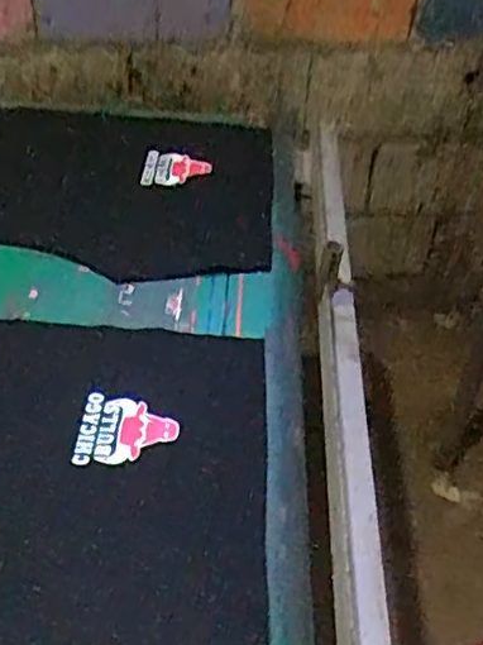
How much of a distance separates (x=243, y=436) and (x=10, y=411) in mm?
206

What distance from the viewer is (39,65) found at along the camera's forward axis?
1.69 meters

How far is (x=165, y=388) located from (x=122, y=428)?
56 millimetres

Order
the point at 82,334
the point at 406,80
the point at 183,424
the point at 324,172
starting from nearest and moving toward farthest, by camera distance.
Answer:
the point at 183,424
the point at 82,334
the point at 324,172
the point at 406,80

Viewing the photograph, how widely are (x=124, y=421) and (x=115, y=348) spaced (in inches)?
3.40

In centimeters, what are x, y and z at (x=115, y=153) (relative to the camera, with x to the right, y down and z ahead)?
(-17.1, -22.5, 105.2)

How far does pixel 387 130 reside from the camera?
6.332 ft

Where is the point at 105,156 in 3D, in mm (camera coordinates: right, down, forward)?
(-185, -222, 1056)

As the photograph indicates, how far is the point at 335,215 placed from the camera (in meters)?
1.02

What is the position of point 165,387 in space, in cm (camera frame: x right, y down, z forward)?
(-7.0, 6.1, 68.0)

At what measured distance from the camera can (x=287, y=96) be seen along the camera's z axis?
6.467 feet

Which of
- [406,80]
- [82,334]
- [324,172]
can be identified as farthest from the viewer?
[406,80]

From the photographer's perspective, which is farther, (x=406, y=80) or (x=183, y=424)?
(x=406, y=80)

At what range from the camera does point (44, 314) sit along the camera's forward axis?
0.76m

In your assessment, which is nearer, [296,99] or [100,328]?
[100,328]

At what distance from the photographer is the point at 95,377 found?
0.69m

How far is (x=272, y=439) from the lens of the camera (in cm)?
67.2

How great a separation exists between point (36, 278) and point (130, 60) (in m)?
1.12

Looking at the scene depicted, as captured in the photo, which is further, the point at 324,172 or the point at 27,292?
the point at 324,172

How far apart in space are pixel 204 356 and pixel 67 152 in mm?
483

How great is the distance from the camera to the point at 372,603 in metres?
0.54

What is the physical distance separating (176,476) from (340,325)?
26.5cm

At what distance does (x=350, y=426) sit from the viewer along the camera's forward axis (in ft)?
2.25
